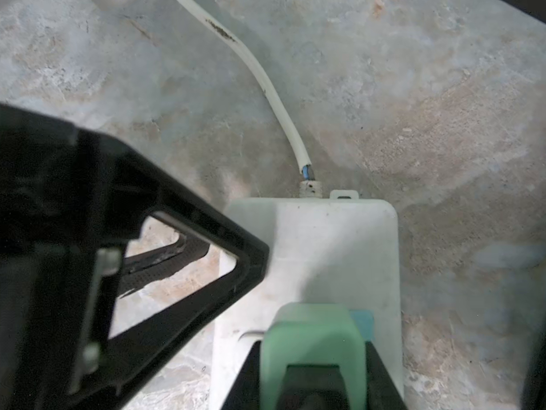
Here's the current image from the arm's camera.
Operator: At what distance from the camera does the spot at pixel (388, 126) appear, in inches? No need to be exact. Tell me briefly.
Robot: Along the camera's viewing axis, the spot at pixel (388, 126) is 6 in out.
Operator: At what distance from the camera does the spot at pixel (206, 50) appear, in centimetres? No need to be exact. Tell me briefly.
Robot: The distance between the lens and the spot at pixel (206, 50) is 18 cm.
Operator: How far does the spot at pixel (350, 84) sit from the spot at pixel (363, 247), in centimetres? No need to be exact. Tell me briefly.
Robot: Going straight from the spot at pixel (363, 247) to the spot at pixel (350, 84) covers 9 cm.
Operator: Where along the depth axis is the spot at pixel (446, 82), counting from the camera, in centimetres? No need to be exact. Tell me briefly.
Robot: Seen from the camera, the spot at pixel (446, 82) lies at a depth of 16 cm.
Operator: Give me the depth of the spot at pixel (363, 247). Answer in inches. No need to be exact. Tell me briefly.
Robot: The depth of the spot at pixel (363, 247) is 5 in.
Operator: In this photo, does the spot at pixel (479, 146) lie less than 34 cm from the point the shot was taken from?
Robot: Yes.
